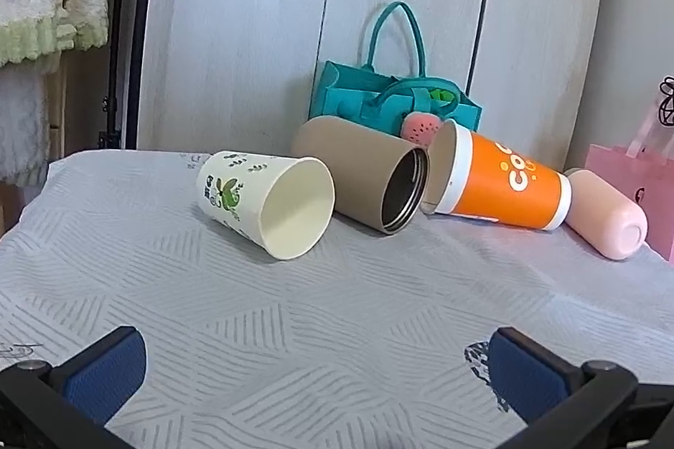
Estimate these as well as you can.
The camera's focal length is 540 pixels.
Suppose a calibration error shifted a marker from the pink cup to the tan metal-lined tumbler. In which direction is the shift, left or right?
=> left
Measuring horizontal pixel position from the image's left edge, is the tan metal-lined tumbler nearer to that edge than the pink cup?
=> yes
